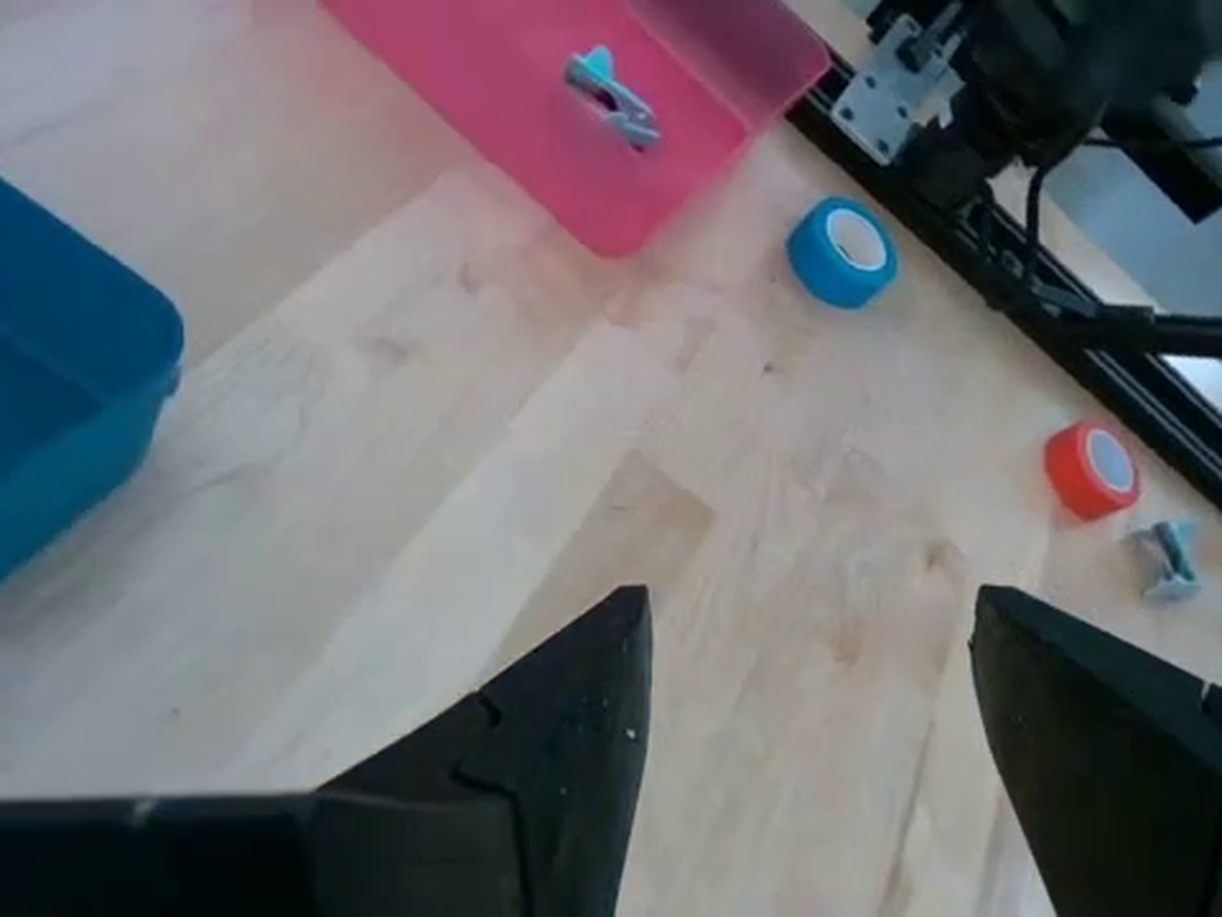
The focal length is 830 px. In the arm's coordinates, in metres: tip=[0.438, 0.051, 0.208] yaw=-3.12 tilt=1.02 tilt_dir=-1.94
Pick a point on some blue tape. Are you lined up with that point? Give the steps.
Blue tape: pixel (838, 245)
Spot straight below the gripper: (416, 821)
Error right in the picture ≈ 0.159 m
Error up in the picture ≈ 0.305 m
Picture right, in the arm's axes = (cos(yaw), sin(yaw)) = (cos(-3.12), sin(-3.12)) = (-1.000, -0.022)
Picture up, in the arm's axes = (-sin(yaw), cos(yaw)) = (0.022, -1.000)
Move = error right × picture right + error up × picture up = 0.159 × (-1.000, -0.022) + 0.305 × (0.022, -1.000) = (-0.152, -0.308) m
Target = tip + move = (0.438, 0.051) + (-0.152, -0.308) = (0.286, -0.257) m
Length of the move = √((-0.152)² + (-0.308)²) = 0.343 m
Lined up (within 0.02 m)? 0.343 ≥ 0.02, so no
